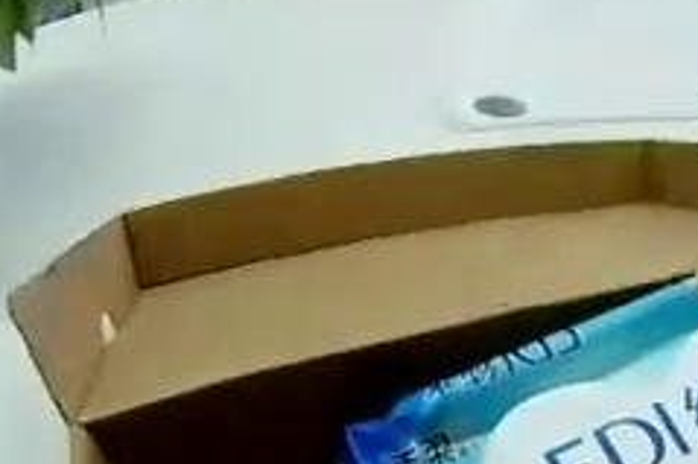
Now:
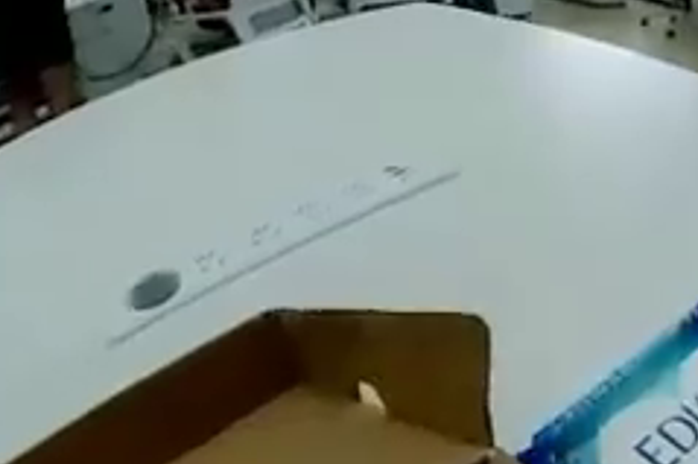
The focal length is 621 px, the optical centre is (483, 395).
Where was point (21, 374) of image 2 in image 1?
[362, 128]
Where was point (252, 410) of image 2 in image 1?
[610, 205]
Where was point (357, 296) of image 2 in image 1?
hidden
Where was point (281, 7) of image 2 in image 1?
out of view
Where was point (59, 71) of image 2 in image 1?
out of view
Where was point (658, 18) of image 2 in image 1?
out of view
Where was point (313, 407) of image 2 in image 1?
[677, 211]
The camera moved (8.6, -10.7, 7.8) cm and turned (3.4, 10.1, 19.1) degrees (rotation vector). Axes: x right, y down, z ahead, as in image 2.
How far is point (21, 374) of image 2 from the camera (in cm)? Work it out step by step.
Same point in image 1: (362, 128)
Lens distortion: too large to triangulate
Depth by eye ≈ 32.2 cm
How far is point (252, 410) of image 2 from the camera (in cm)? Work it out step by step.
Same point in image 1: (610, 205)
Lens distortion: too large to triangulate
Depth by eye ≈ 28.1 cm
